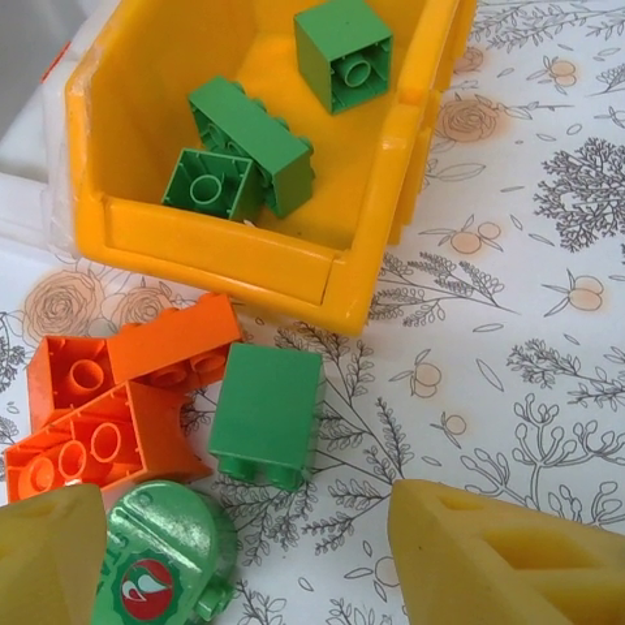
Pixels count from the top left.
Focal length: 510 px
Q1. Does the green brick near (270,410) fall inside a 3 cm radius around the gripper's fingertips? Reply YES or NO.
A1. NO

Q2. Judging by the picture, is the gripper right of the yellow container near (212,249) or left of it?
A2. right

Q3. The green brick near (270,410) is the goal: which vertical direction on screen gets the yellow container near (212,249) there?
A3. down

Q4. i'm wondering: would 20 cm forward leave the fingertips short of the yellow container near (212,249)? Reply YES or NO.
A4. NO

